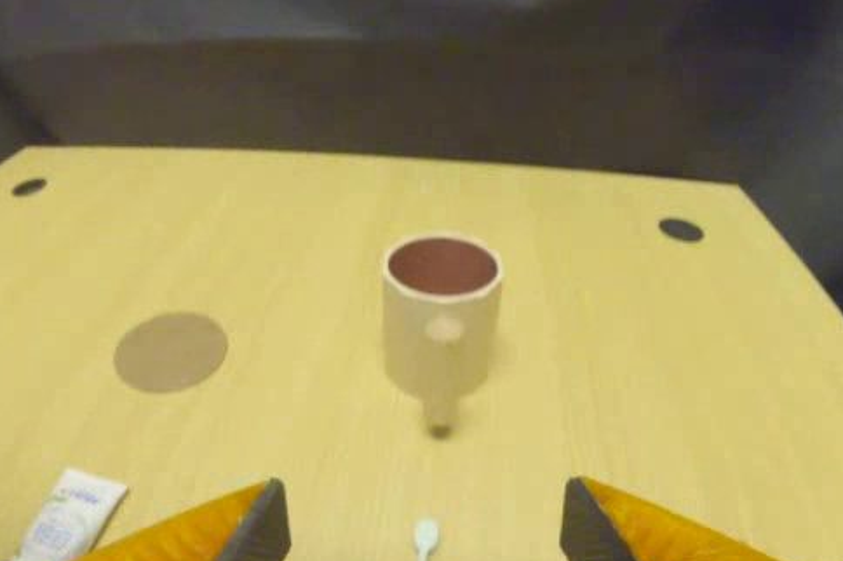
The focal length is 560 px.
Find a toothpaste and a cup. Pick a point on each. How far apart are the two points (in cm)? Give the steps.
Toothpaste: at (72, 520), depth ≈ 23.1 cm
Cup: at (443, 267), depth ≈ 38.8 cm
Offset in the image plane ≈ 26.5 cm
Depth offset = 38.8 − 23.1 = 15.7 cm
Total distance = √(offset in the image plane² + depth offset²) = √(26.5² + 15.7²) = 30.8 cm
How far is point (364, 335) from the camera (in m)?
0.42
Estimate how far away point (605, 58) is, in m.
0.61
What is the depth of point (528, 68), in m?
0.64
